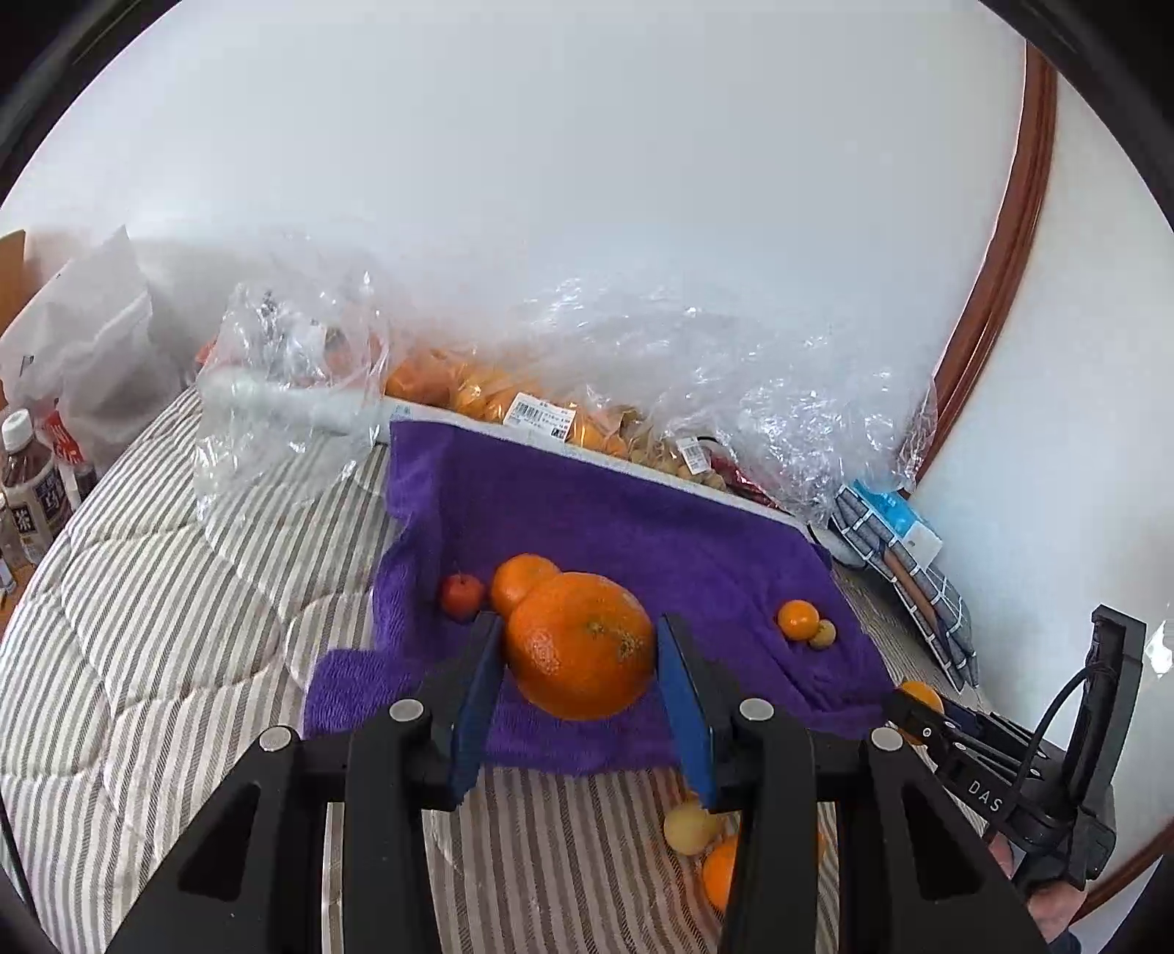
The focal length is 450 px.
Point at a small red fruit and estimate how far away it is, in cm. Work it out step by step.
Pixel: (463, 596)
Endpoints: (439, 597), (486, 597)
Size in the image = 486 - 439 = 47 px
True size ≈ 2.3 cm
Depth = focal length · true size / size in the image = 450 · 2.3 / 47 = 22.0 cm
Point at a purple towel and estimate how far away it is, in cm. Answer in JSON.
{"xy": [624, 529], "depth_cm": 33.7}
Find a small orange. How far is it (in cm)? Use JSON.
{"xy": [798, 618], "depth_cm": 29.8}
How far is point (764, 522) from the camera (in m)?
0.385
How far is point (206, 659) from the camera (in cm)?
14.2
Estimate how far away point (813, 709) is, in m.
0.254
